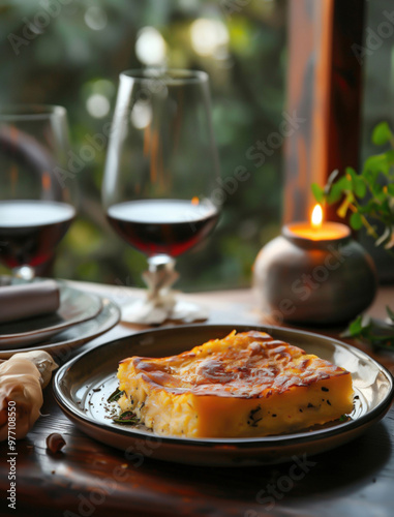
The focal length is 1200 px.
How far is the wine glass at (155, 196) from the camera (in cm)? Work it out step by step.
Edges: (160, 67), (160, 324)
True size ≈ 20.7 cm
Apparent size = 324 - 67 = 257 px
Distance from the camera = focal length * true size / apparent size = 1200 * 20.7 / 257 = 96.7 cm
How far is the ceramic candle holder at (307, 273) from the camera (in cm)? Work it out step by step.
Edges: (253, 273), (376, 273)
True size ≈ 10.2 cm
Apparent size = 376 - 253 = 123 px
Distance from the camera = focal length * true size / apparent size = 1200 * 10.2 / 123 = 99.5 cm
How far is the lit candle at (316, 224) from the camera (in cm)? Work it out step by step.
Edges: (282, 230), (350, 231)
True size ≈ 5.9 cm
Apparent size = sqrt((350 - 282)^2 + (231 - 230)^2) = 68 px
Distance from the camera = focal length * true size / apparent size = 1200 * 5.9 / 68 = 104.1 cm
